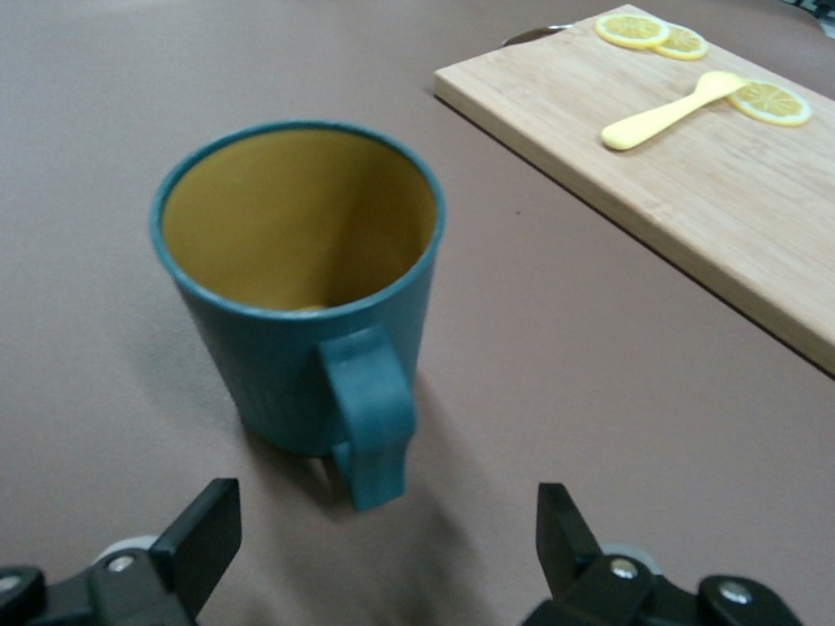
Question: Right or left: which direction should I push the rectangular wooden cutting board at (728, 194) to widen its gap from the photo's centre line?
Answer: right

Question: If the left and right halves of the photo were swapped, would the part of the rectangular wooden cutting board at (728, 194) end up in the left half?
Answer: yes

